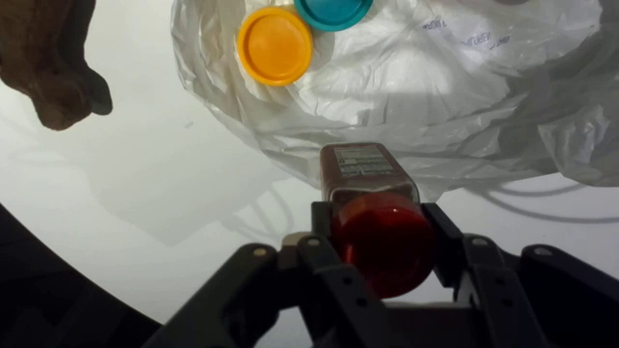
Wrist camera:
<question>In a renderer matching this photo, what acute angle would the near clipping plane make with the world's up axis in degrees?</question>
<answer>54</answer>
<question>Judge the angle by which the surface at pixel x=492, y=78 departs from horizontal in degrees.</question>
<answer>2</answer>
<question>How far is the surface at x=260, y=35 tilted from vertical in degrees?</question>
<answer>85</answer>
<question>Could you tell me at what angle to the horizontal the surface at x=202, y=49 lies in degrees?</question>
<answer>72</answer>
